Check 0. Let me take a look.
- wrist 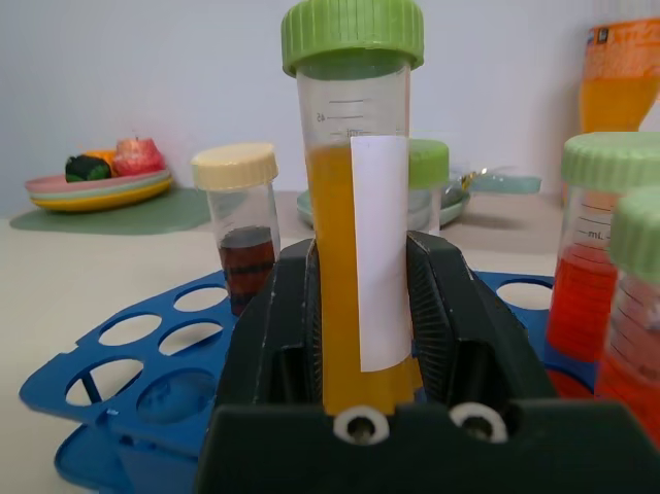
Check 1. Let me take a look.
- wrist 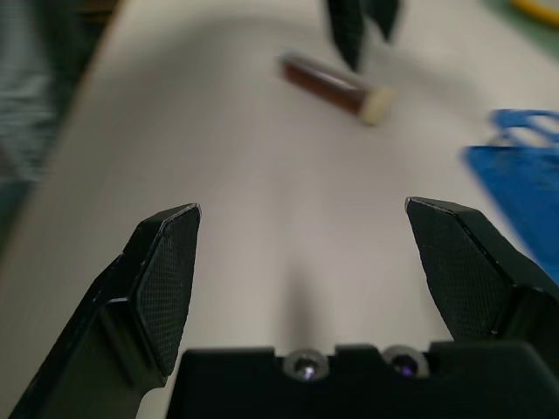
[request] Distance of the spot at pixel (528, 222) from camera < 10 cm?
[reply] no
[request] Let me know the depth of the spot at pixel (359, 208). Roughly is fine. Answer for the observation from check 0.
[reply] ~9 cm
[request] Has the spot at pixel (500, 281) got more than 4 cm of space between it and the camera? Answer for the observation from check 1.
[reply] yes
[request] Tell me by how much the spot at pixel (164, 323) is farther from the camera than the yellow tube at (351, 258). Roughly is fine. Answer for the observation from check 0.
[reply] ~9 cm
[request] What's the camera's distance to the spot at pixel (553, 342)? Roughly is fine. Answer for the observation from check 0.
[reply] ~16 cm
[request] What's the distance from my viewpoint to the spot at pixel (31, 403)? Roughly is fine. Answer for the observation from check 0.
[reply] ~14 cm
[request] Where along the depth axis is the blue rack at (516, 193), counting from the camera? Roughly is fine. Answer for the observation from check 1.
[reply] ~25 cm
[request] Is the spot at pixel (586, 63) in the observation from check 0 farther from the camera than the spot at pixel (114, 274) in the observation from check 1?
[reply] yes
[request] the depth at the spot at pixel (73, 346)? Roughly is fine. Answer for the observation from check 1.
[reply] ~5 cm
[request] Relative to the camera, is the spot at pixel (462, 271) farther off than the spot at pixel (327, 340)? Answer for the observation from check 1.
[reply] no
